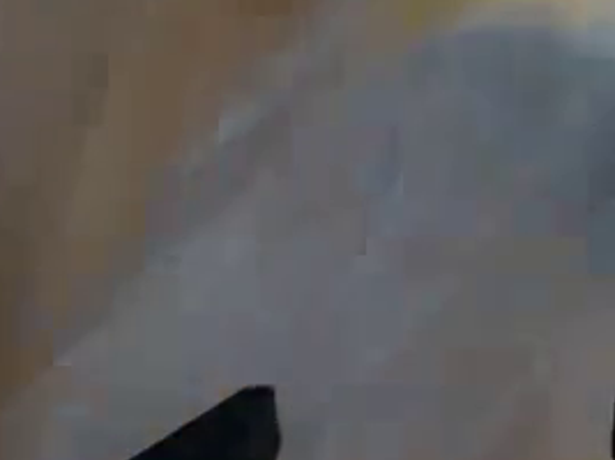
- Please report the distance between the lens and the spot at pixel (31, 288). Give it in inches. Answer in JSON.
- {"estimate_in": 10.9}
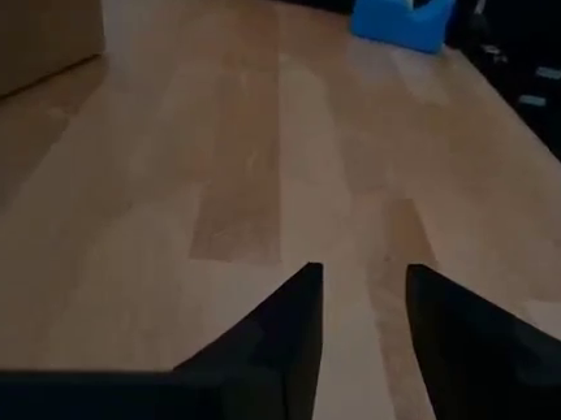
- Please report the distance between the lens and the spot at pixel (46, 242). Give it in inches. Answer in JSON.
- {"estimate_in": 7.7}
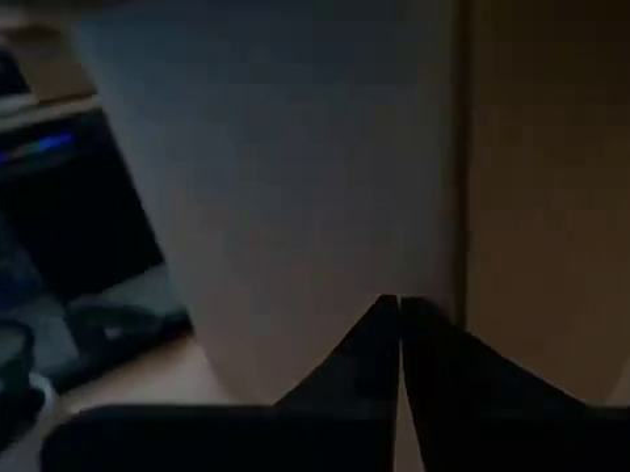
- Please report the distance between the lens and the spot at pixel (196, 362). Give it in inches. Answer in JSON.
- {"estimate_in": 13.9}
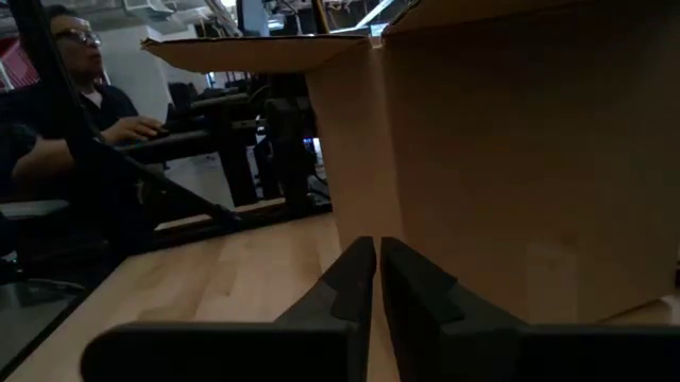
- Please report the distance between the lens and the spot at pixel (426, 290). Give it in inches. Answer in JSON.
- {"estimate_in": 2.7}
